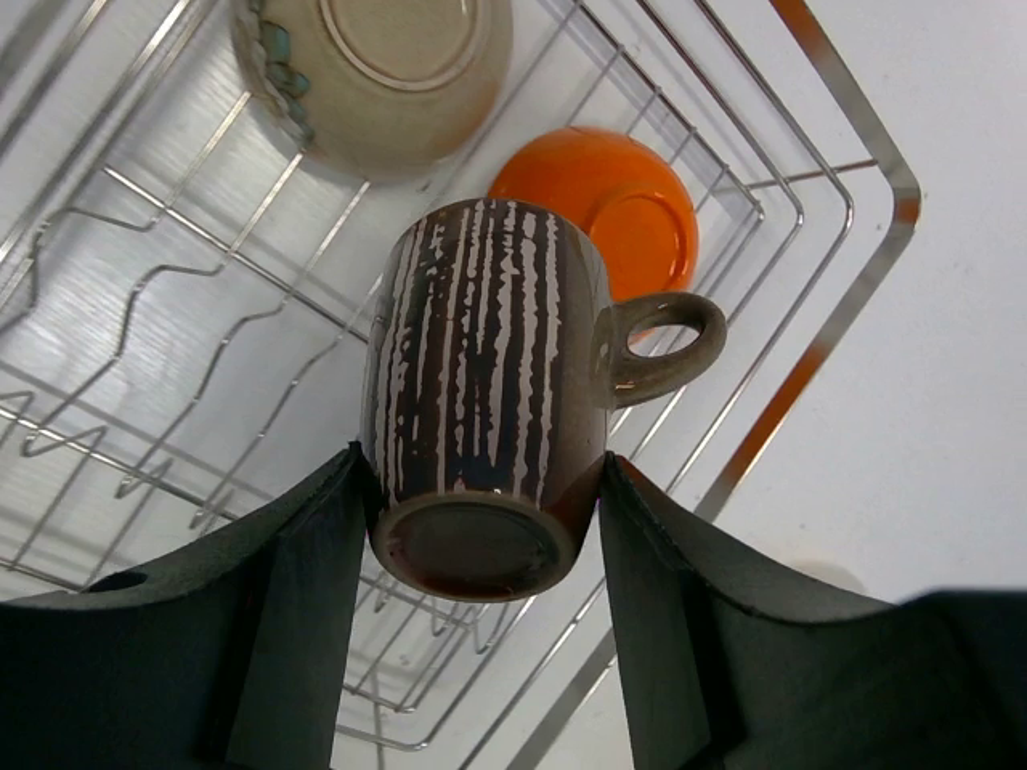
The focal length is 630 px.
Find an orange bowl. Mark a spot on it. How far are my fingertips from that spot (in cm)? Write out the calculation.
Where the fingertips would meet: at (486, 463), depth ≈ 14.9 cm
Orange bowl: at (597, 177), depth ≈ 27.9 cm
Forward = object depth - fingertip depth = 27.9 - 14.9 = 13.0 cm
Right of the fingertips ≈ 4.4 cm
Down from the fingertips ≈ -11.2 cm
Straight-line distance = √(forward² + right² + down²) = √(13.0² + 4.4² + (-11.2)²) = 17.7 cm
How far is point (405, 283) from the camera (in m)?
0.14
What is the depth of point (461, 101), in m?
0.24
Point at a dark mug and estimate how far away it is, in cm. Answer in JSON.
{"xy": [501, 360], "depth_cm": 12.4}
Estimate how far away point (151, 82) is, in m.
0.27
